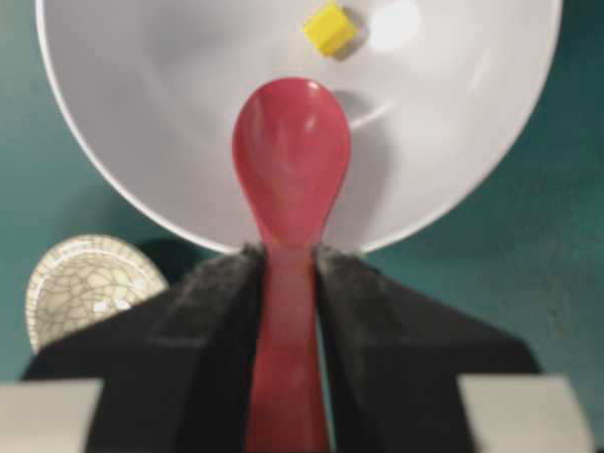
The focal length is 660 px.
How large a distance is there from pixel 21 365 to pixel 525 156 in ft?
0.793

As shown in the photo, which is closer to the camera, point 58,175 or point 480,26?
point 480,26

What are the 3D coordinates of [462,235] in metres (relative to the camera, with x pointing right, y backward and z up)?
(0.064, -0.263, -0.004)

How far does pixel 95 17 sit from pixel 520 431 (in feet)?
0.641

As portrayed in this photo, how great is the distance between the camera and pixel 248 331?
0.092 meters

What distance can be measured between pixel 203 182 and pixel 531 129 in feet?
0.417

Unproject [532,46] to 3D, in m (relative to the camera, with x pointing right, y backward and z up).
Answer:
(0.066, -0.187, 0.051)

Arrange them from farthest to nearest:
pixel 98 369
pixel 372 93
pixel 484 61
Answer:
pixel 372 93 → pixel 484 61 → pixel 98 369

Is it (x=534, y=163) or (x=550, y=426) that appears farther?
(x=534, y=163)

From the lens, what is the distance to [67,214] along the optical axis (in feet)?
0.948

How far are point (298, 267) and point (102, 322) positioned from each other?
0.061 m

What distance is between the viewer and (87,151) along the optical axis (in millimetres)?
211

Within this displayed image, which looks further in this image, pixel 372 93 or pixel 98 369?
pixel 372 93

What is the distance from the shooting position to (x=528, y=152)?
25.4 centimetres

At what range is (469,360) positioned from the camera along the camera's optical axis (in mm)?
88

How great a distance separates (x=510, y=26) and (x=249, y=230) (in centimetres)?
10.3

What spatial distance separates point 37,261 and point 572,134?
0.762ft

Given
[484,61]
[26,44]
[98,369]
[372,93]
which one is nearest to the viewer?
[98,369]

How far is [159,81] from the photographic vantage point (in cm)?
24.0

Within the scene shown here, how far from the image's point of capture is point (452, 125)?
213 mm

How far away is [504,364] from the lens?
0.087m

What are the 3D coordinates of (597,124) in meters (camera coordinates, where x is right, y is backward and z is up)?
(0.112, -0.249, 0.039)

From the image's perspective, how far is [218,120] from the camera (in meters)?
0.244
